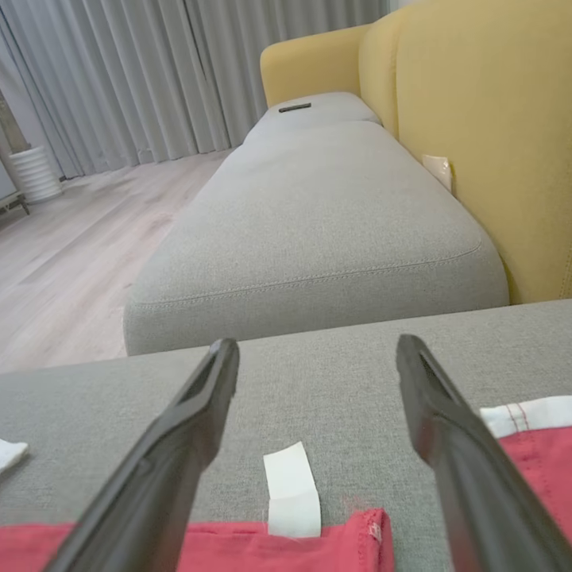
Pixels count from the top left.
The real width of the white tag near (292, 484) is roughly 2.6 cm.
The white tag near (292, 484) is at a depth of 21.5 cm.
